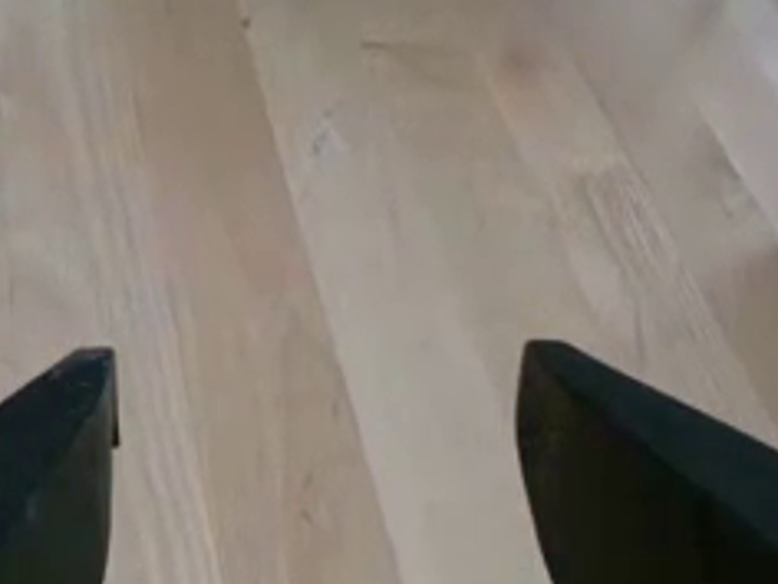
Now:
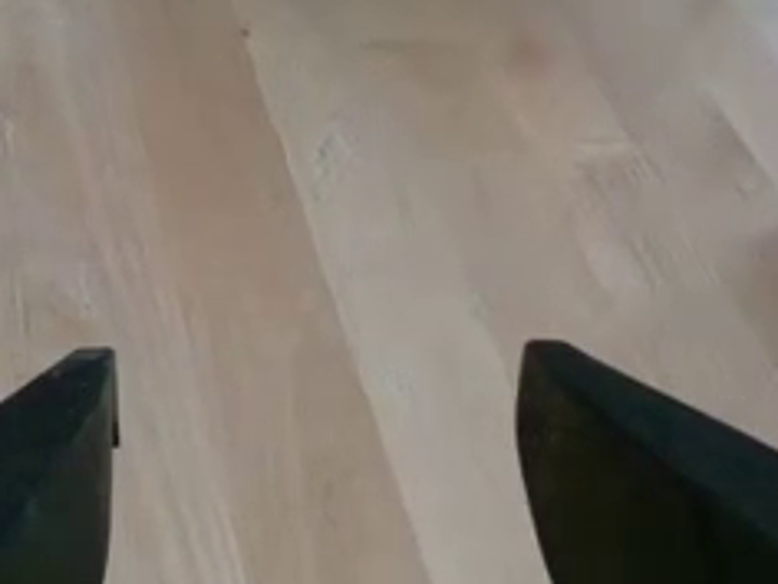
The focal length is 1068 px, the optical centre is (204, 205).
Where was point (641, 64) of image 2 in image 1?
[635, 79]
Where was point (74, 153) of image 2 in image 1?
[67, 133]
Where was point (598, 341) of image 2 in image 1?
[593, 346]
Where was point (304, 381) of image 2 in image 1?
[287, 373]
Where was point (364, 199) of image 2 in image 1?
[354, 196]
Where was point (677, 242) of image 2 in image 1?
[661, 257]
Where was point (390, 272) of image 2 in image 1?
[377, 270]
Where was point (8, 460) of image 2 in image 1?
on the gripper
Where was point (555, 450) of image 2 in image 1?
on the gripper
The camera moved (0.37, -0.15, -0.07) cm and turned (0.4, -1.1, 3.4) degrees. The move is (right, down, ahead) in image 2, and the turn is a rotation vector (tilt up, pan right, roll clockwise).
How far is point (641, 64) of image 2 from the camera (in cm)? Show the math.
Same point in image 1: (635, 79)
Lens distortion: small
Corrected for the turn = (635, 79) rotated by (-0.4, 1.1, -3.4) degrees = (651, 59)
Shift in x = 651 - 641 = 10 px
Pixels from centre = 651 - 204 = 447 px
Depth = (focal length * move right - pixels from centre * move ahead) / shift = (1068 * 0.37 - 447 * (-0.07)) / 10 = (395.16 - (-31.29)) / 10 = 426.45 / 10 = 42.6 cm
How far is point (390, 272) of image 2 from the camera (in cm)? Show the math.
Same point in image 1: (377, 270)
Lens distortion: small
Corrected for the turn = (377, 270) rotated by (-0.4, 1.1, -3.4) degrees = (402, 267)
Shift in x = 402 - 390 = 12 px
Pixels from centre = 402 - 204 = 198 px
Depth = (focal length * move right - pixels from centre * move ahead) / shift = (1068 * 0.37 - 198 * (-0.07)) / 12 = (395.16 - (-13.86)) / 12 = 409.02 / 12 = 34.1 cm
